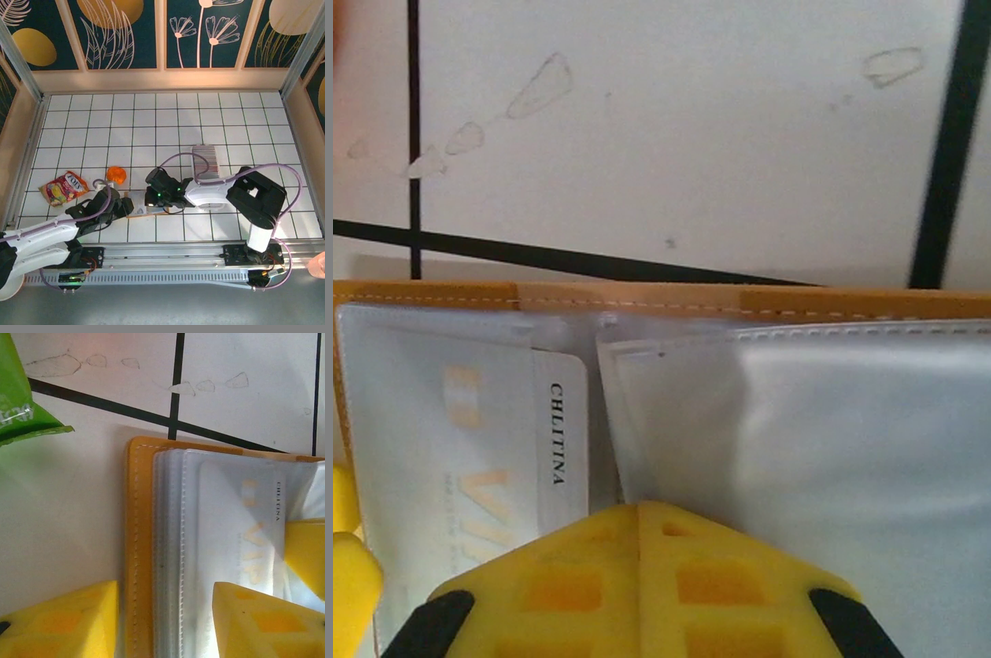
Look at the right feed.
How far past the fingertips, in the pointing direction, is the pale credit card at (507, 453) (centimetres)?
That'd be 0.8 centimetres.

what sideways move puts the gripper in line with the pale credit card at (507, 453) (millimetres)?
Best guess: 23 millimetres to the left.

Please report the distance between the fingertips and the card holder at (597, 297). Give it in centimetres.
About 4.1 centimetres.

